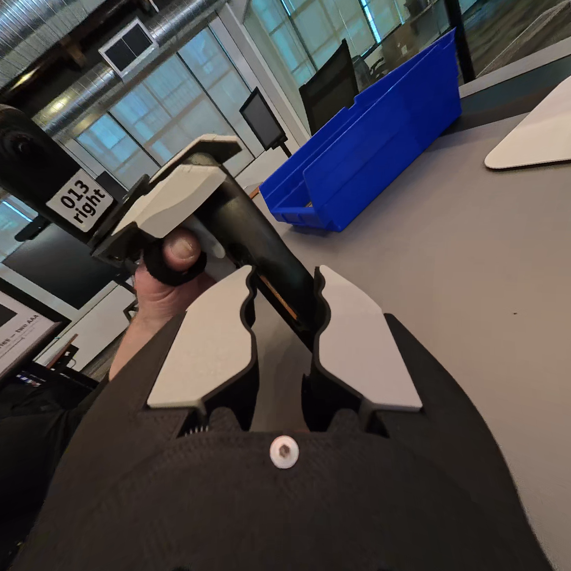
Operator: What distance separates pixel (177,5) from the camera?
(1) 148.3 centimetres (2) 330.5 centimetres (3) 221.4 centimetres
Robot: 2
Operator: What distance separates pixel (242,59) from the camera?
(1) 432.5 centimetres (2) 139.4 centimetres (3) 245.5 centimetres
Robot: 1
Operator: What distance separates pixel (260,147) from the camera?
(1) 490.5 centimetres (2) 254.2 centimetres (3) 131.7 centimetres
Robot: 1
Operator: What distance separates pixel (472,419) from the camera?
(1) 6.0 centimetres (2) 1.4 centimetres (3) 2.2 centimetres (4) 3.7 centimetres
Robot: 1
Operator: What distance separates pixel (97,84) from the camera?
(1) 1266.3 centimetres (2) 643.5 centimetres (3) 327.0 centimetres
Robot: 3
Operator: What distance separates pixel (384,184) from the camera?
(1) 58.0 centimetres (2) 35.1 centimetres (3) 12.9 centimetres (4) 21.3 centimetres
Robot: 2
